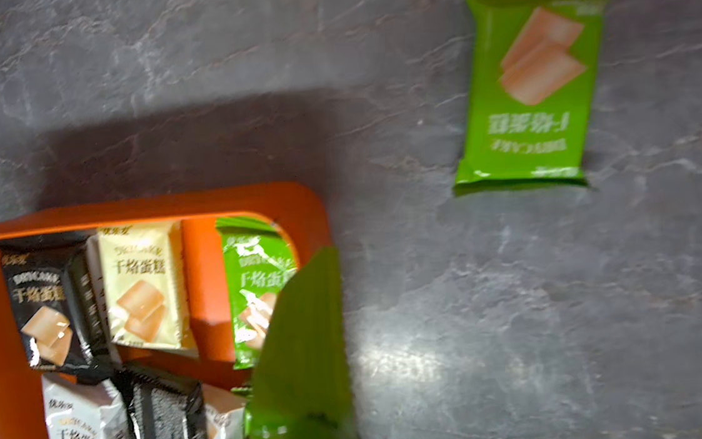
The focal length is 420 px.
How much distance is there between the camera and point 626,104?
187mm

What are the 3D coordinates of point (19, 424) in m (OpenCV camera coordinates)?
(-0.185, 0.107, 0.212)

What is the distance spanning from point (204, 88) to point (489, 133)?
5.29 inches

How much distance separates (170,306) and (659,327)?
0.754 ft

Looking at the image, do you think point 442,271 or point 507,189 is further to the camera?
point 442,271

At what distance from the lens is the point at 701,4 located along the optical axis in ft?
0.583

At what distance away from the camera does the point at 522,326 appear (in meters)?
0.212

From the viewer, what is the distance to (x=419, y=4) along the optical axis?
187 mm

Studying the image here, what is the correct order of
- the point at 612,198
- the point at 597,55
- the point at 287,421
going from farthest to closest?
the point at 612,198 → the point at 597,55 → the point at 287,421

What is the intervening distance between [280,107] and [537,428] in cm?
19.4

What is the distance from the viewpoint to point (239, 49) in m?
0.198

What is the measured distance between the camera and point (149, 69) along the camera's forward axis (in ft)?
0.671

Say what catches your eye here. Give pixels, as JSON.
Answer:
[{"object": "green packet", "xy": [303, 372]}]

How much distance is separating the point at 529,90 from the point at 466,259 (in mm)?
74

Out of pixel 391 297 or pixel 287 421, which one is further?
pixel 391 297

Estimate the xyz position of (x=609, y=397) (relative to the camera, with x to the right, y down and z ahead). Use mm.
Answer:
(119, 78, 215)

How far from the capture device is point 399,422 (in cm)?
23.0

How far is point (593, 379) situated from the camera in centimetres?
21.4
